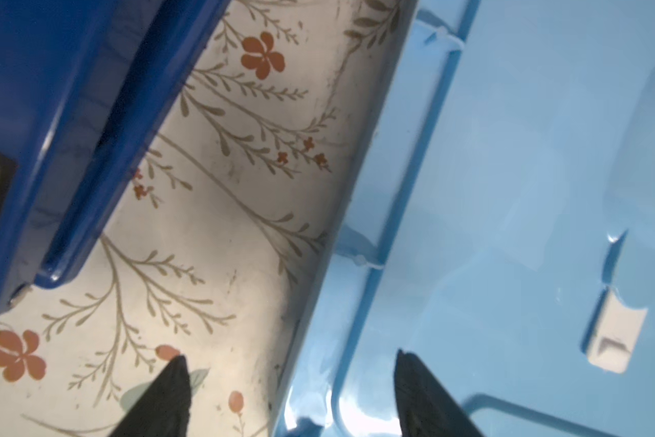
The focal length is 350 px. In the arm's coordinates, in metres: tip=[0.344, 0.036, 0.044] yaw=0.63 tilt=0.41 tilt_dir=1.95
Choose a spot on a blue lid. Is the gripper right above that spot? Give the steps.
Blue lid: pixel (573, 169)
Spot straight below the gripper: (280, 319)
Offset right in the image ≈ 0.109 m
Offset up in the image ≈ 0.051 m
Image right, in the arm's axes = (cos(yaw), sin(yaw)) = (cos(0.63), sin(0.63)) = (0.808, 0.589)
Image up, in the arm's axes = (-sin(yaw), cos(yaw)) = (-0.589, 0.808)
Move = offset right × image right + offset up × image up = 0.109 × (0.808, 0.589) + 0.051 × (-0.589, 0.808) = (0.058, 0.105) m
Target = tip + move = (0.344, 0.036) + (0.058, 0.105) = (0.402, 0.141) m
Length of the move = √(0.058² + 0.105²) = 0.120 m
Lined up (within 0.02 m)? 0.120 ≥ 0.02, so no
